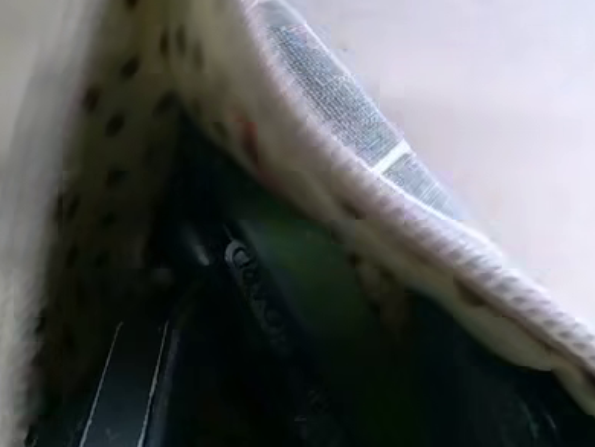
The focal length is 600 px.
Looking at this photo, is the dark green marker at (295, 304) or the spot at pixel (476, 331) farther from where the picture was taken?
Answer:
dark green marker at (295, 304)
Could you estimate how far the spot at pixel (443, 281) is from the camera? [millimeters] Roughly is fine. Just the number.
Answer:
64
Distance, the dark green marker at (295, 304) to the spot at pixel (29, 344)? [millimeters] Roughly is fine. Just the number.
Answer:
41
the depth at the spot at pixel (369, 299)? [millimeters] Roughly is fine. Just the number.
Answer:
95
